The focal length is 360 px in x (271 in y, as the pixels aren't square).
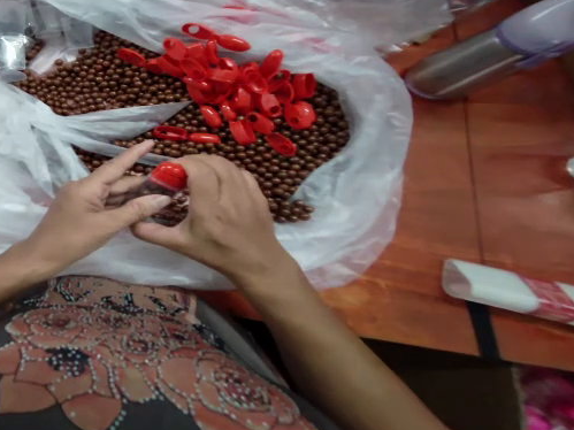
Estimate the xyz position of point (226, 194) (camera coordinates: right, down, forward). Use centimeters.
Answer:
(-3.9, -1.8, 30.2)

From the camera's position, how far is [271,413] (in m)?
0.221

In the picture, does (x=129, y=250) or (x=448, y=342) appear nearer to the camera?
(x=129, y=250)

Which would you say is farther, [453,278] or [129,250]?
[453,278]

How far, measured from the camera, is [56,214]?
9.35 inches

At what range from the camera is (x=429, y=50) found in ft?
1.986

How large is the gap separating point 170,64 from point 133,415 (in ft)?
1.311

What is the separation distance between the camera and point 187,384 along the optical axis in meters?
0.212

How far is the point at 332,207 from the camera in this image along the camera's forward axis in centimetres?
47.2

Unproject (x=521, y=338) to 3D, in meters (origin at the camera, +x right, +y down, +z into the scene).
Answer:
(0.202, 0.154, 0.584)

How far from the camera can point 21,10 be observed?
321mm

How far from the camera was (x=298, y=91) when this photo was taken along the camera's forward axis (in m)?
0.449

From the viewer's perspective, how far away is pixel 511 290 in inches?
21.64

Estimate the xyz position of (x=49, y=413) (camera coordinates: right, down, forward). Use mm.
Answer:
(-98, 120, 157)

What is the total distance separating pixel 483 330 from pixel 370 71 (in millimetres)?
372

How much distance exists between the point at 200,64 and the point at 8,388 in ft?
1.313

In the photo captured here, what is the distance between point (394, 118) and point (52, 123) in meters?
0.342

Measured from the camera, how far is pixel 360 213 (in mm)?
456

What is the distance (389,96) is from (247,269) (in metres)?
0.269

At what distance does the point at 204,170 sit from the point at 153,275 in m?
0.139
